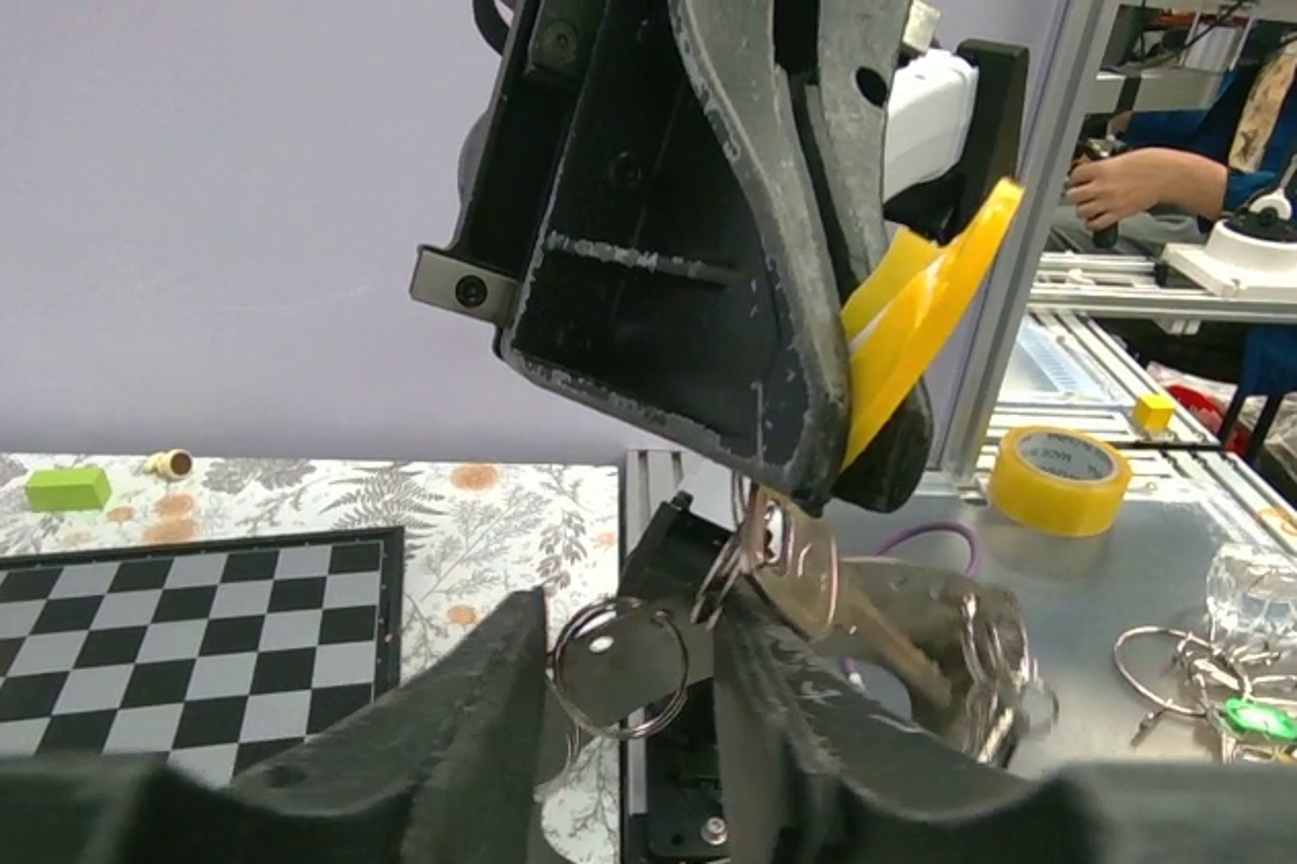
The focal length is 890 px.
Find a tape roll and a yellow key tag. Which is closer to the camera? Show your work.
Tape roll: pixel (1062, 477), depth: about 71.6 cm
Yellow key tag: pixel (906, 308), depth: about 9.2 cm
Compare the depths: 9.2 < 71.6
Closer to the camera: yellow key tag
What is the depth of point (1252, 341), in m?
1.308
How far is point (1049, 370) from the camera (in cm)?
98.2
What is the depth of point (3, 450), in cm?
77.2
